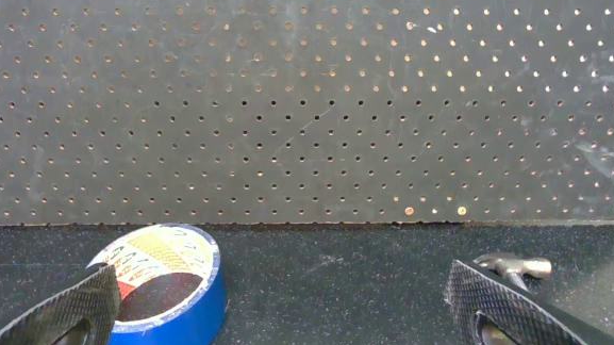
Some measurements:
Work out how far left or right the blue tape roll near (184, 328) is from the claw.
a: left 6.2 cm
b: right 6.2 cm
a
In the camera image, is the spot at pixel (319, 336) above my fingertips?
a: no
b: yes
a
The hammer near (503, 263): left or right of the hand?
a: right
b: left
a
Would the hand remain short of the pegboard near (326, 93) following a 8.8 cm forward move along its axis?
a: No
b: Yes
b
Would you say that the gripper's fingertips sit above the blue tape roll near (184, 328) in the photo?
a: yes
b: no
a
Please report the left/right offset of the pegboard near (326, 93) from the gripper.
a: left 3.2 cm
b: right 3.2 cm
b
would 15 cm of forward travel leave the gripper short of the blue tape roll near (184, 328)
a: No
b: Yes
a
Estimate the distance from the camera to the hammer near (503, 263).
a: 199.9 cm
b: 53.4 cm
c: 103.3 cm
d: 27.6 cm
d
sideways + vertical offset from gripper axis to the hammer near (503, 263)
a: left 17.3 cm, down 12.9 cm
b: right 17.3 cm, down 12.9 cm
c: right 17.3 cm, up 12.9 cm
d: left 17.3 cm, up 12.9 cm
b
